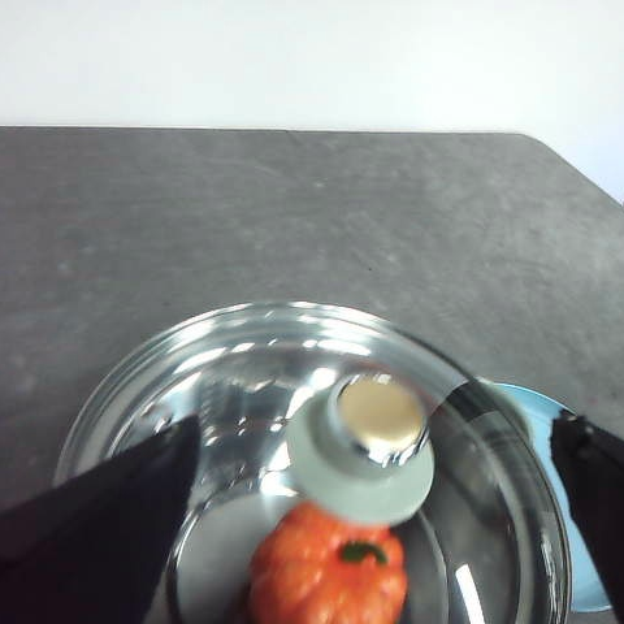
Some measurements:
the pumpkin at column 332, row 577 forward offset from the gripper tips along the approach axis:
10.6 centimetres
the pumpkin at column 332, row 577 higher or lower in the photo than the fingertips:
Lower
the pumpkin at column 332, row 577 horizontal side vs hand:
Left
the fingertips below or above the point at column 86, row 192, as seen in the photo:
Below
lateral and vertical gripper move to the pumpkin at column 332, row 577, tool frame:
Left by 2.2 centimetres, then down by 14.7 centimetres
